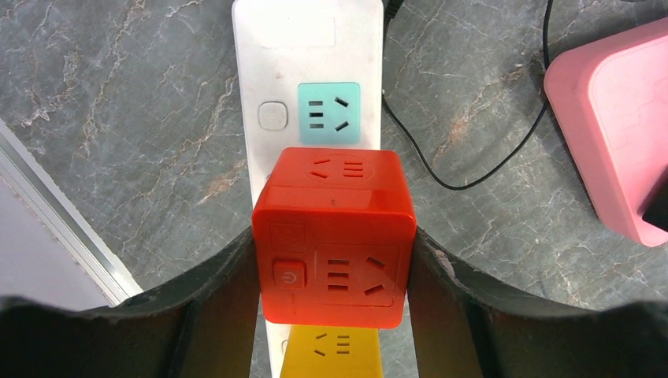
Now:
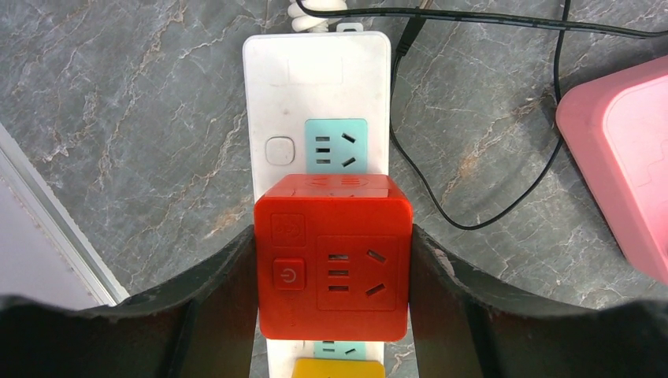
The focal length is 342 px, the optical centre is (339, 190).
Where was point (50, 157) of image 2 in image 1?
[30, 121]
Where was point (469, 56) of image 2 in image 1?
[462, 20]
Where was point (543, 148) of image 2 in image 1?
[530, 114]
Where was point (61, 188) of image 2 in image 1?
[44, 154]
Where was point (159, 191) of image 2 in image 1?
[149, 157]
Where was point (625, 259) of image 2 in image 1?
[598, 218]
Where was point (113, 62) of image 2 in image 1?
[93, 20]
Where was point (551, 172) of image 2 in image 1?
[536, 137]
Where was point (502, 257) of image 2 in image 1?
[487, 219]
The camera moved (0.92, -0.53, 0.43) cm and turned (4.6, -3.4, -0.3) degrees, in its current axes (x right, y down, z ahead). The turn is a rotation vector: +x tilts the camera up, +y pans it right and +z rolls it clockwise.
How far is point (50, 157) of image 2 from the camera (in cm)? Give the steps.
Match in image 1: (30, 121)
Lens distortion: small
Without the rotation = (30, 121) rotated by (-4.6, 3.4, 0.3) degrees = (69, 150)
Disparity in x = 69 - 50 = 19 px
Pixels from centre = 69 - 339 = -270 px
Depth = (focal length × move right - pixels from centre × move ahead) / disparity = (342 × 0.92 - (-270) × 0.43) / 19 = (314.64 - (-116.1)) / 19 = 430.74 / 19 = 22.7 cm
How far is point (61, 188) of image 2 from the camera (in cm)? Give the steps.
Match in image 1: (44, 154)
Lens distortion: small
Without the rotation = (44, 154) rotated by (-4.6, 3.4, 0.3) degrees = (79, 181)
Disparity in x = 79 - 61 = 18 px
Pixels from centre = 79 - 339 = -260 px
Depth = (focal length × move right - pixels from centre × move ahead) / disparity = (342 × 0.92 - (-260) × 0.43) / 18 = (314.64 - (-111.8)) / 18 = 426.44 / 18 = 23.7 cm
